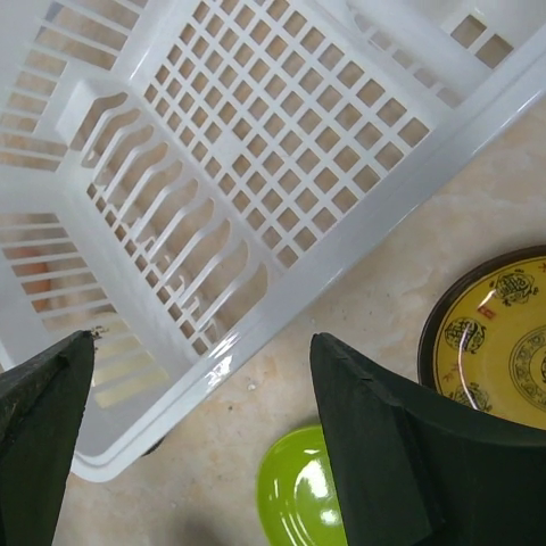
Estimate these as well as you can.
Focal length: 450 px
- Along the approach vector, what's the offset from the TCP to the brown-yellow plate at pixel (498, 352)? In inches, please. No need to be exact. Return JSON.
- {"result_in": 2}
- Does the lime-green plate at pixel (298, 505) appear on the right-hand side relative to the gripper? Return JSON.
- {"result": true}
